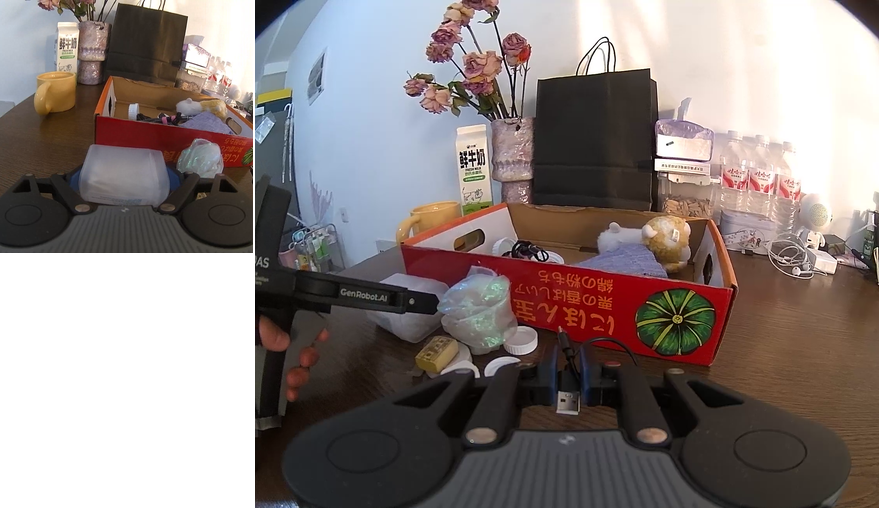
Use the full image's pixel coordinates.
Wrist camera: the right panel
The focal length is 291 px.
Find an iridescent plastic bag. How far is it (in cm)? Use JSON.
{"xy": [478, 308], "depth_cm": 20.7}
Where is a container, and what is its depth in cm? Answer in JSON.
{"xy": [408, 328], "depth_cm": 22.6}
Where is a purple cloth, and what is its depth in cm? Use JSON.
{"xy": [625, 260], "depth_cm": 28.5}
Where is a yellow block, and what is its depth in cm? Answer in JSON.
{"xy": [436, 354], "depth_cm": 19.4}
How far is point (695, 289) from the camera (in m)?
0.184
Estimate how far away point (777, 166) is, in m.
0.448
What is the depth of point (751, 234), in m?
0.441
